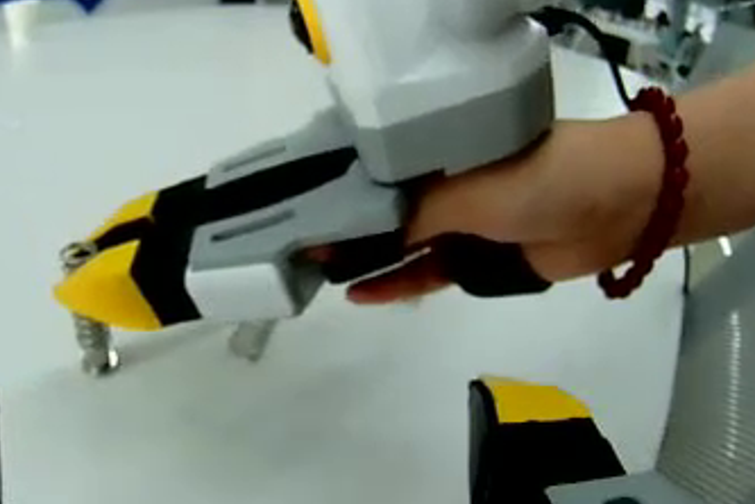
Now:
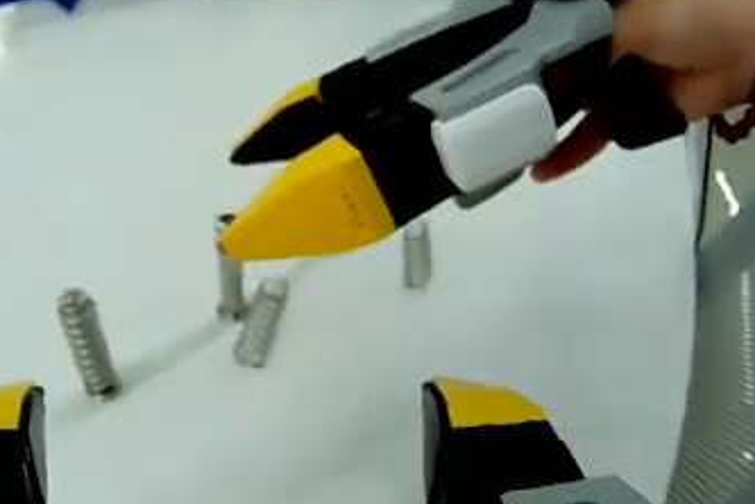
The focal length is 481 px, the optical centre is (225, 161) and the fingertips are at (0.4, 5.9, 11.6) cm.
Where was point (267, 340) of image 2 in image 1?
[263, 334]
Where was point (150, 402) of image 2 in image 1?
[146, 386]
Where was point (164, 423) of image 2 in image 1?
[159, 408]
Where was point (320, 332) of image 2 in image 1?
[316, 332]
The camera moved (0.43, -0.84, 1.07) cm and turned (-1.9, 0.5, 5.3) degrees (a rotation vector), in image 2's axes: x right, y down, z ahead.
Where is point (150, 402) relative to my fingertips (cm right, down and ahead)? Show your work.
Match in image 1: (146, 386)
Lens distortion: too large to triangulate
Depth ≈ 19.1 cm
Right of the camera ≈ -3.3 cm
Down from the camera ≈ 10.6 cm
Offset = (right, down, depth) - fingertips = (-3.3, 10.6, 19.1) - (0.4, 5.9, 11.6) = (-3.7, 4.7, 7.5) cm
Would closing now pinch that exact spot? no
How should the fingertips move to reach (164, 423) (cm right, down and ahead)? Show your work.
Match in image 1: (159, 408)
Lens distortion: too large to triangulate
Depth ≈ 18.1 cm
Right of the camera ≈ -2.6 cm
Down from the camera ≈ 11.1 cm
Offset = (right, down, depth) - fingertips = (-2.6, 11.1, 18.1) - (0.4, 5.9, 11.6) = (-3.0, 5.2, 6.5) cm
Would closing now pinch that exact spot? no
